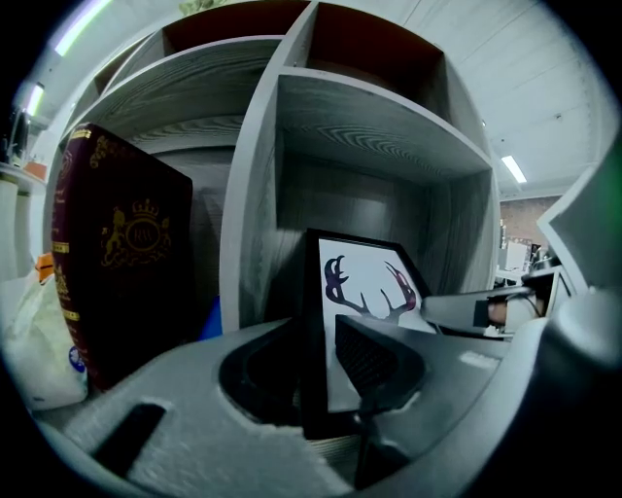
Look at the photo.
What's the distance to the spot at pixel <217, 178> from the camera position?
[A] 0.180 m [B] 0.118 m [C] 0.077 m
A
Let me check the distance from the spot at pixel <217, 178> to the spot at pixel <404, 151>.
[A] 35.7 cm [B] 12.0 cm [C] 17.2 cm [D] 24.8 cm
D
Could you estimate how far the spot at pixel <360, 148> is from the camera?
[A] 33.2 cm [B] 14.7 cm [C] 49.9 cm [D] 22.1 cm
B
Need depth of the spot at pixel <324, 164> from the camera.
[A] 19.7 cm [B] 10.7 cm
A
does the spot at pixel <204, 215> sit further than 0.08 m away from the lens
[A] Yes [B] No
A
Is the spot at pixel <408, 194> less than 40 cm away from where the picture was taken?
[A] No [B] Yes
B
